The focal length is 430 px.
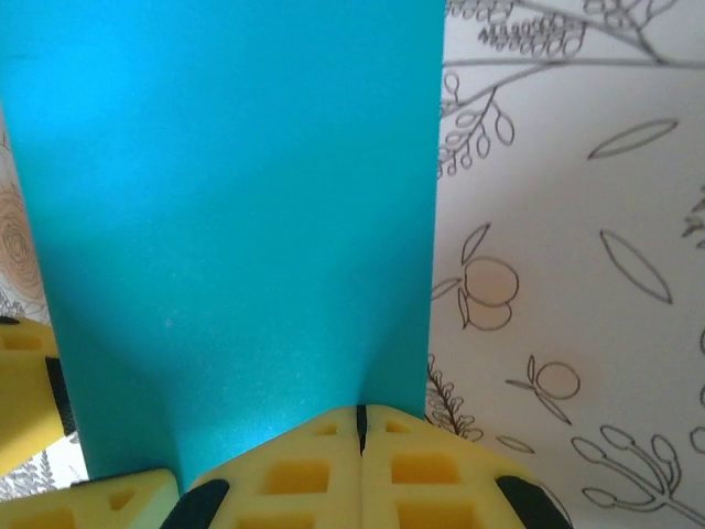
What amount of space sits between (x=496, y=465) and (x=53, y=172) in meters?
0.106

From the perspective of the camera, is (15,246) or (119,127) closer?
(119,127)

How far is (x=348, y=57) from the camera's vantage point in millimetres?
73

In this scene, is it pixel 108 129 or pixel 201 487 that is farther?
pixel 108 129

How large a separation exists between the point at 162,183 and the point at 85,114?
0.070 ft

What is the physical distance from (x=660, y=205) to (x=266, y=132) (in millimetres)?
66

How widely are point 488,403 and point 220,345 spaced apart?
5.8 cm

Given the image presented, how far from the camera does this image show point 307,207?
8.2 cm

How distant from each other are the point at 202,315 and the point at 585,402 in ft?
0.255

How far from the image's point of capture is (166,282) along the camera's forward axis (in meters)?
0.095

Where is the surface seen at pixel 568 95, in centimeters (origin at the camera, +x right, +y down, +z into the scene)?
(3.2, -2.5, 6.3)

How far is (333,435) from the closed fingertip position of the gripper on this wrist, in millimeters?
18

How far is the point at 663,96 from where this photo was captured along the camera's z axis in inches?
2.28

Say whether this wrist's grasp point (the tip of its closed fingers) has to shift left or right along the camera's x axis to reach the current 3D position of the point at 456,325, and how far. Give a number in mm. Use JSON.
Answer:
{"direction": "right", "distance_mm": 18}

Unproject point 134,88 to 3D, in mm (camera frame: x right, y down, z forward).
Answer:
(-44, -35, 84)

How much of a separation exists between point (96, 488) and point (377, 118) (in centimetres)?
9.4

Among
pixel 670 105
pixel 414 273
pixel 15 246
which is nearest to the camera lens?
pixel 670 105

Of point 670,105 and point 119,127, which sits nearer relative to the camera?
point 670,105

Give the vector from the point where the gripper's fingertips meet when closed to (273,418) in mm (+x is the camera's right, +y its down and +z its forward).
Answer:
(-20, 0, 5)

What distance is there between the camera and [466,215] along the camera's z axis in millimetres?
74

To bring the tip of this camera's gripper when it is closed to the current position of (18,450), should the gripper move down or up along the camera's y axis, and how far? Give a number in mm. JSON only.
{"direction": "down", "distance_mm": 19}

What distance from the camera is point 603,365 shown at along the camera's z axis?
70 mm

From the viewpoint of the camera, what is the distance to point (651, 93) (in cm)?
5.8

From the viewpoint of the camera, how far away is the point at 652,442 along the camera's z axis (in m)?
0.069

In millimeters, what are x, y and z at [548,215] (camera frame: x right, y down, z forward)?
(31, -8, 68)

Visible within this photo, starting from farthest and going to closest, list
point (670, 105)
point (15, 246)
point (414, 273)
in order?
point (15, 246) → point (414, 273) → point (670, 105)

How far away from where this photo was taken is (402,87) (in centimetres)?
7.2
